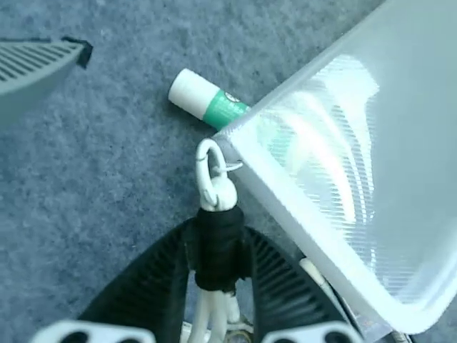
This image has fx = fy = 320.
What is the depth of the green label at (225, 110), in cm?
16.0
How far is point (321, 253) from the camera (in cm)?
13.8
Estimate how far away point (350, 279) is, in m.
0.137
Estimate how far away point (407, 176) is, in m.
0.191
